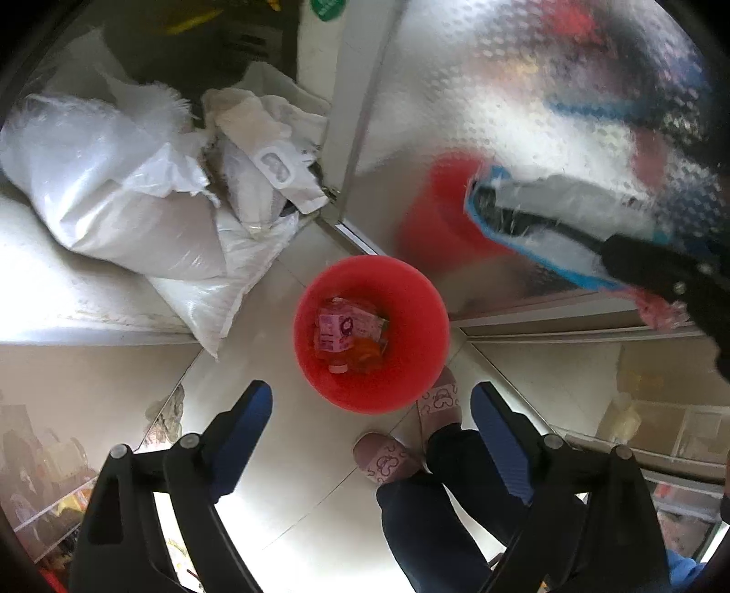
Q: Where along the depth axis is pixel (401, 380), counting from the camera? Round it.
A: 43 cm
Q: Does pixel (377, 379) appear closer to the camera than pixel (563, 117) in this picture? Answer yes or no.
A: no
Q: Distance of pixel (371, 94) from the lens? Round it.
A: 21 cm
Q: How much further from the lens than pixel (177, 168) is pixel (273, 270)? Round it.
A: 40 cm
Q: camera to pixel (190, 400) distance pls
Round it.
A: 51 cm
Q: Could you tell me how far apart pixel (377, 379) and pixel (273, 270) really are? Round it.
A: 32 cm
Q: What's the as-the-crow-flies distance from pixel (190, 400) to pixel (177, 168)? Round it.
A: 52 cm
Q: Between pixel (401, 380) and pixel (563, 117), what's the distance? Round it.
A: 40 cm
